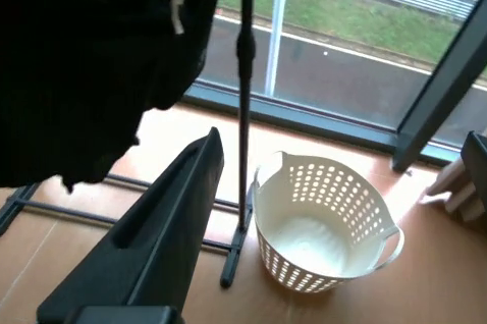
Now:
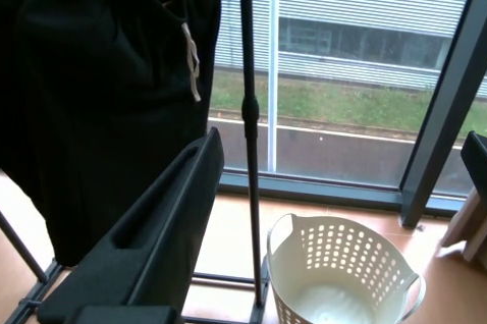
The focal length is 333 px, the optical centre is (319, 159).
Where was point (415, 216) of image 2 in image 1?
[407, 161]
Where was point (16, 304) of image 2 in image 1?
[5, 200]
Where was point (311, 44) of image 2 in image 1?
out of view
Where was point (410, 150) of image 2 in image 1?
[417, 91]
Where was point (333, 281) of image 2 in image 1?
[316, 215]
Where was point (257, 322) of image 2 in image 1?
[238, 245]
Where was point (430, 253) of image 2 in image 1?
[414, 198]
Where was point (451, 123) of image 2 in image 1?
[466, 75]
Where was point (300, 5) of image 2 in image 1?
out of view
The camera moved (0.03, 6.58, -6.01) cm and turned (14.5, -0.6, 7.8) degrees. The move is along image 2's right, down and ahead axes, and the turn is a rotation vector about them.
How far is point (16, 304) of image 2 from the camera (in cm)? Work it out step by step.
In image 1: (5, 200)
Lens distortion: too large to triangulate
Depth by eye ≈ 108.9 cm
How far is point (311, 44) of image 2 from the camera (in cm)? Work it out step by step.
In image 1: out of view, so can't triangulate
Depth by eye ≈ 115.4 cm
